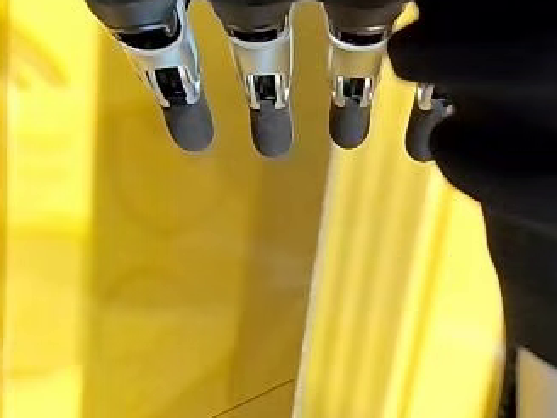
Point <2, 248> is at a depth of 423 millimetres.
The z-distance from the camera to point <241, 323> is 650 millimetres.
The distance between the lens and point <354, 118> is 165 millimetres.
Comparing point <510, 301> with point <111, 58>, the object at greater depth is point <111, 58>.
The z-distance from the camera to point <513, 311> is 68 millimetres.
The distance between the lens and point <225, 259> is 610 millimetres.
A string stretched from point <111, 58> to point <225, 259> would measure 243 millimetres.
